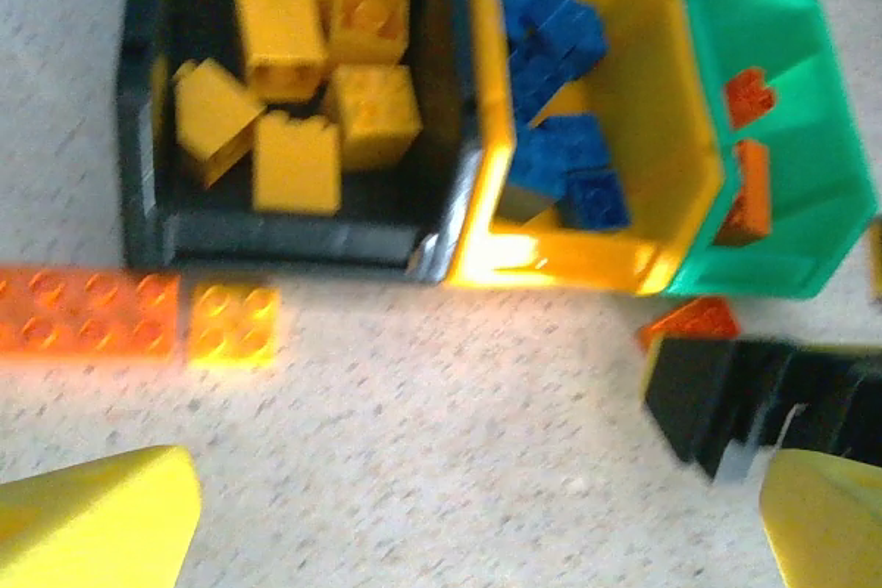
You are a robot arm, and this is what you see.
Query: Tap the yellow brick @ (296, 150) on its side farthest from the orange brick @ (61, 312). Does it scoot left or right as the camera sees it?
[A] right
[B] left
Result: B
Query: From the camera's view, can you rule out the yellow cube @ (371, 100) being to the left of the orange brick @ (61, 312)?
[A] no
[B] yes
Result: B
Query: Ranking the objects by how close they appear to the image's bottom edge, closest first, does the orange brick @ (61, 312) rank above the yellow brick @ (296, 150)?
[A] yes
[B] no
Result: A
Query: If this photo were flipped upside down, would the orange brick @ (61, 312) appear below the yellow brick @ (296, 150)?
[A] no
[B] yes
Result: A
Query: Suppose the yellow brick @ (296, 150) and a cup placed at the exact middle of the image trade positions. Which way does the cup travel, right or left?
[A] right
[B] left
Result: B
